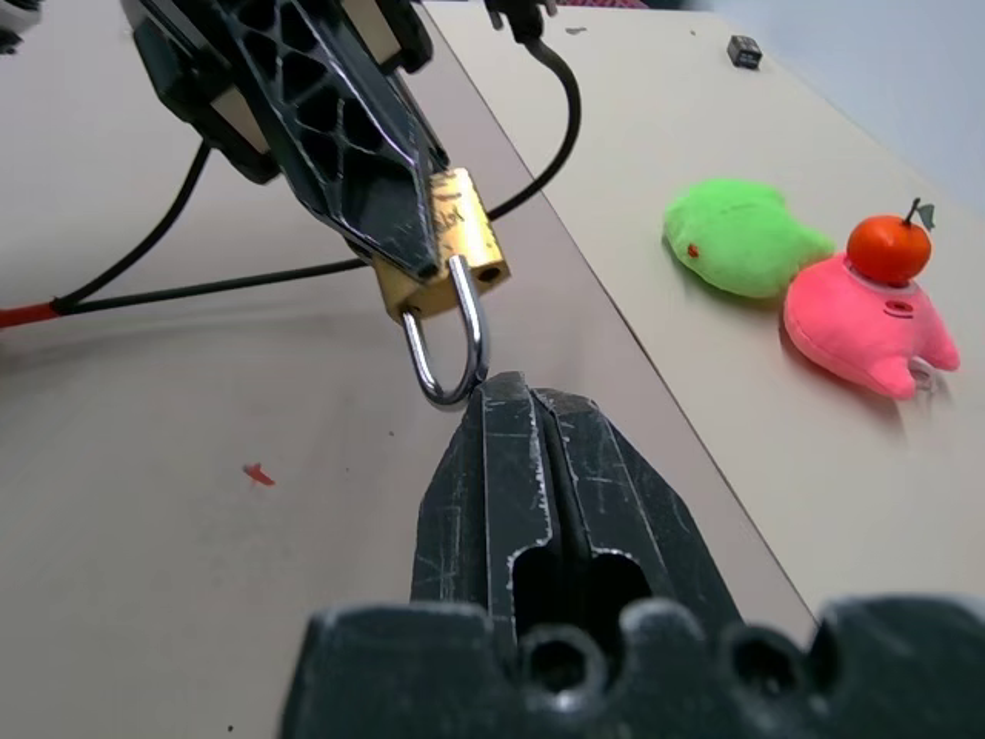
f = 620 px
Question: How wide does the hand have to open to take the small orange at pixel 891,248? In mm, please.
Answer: Approximately 42mm.

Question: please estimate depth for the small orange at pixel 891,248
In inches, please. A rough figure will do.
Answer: Approximately 13in.

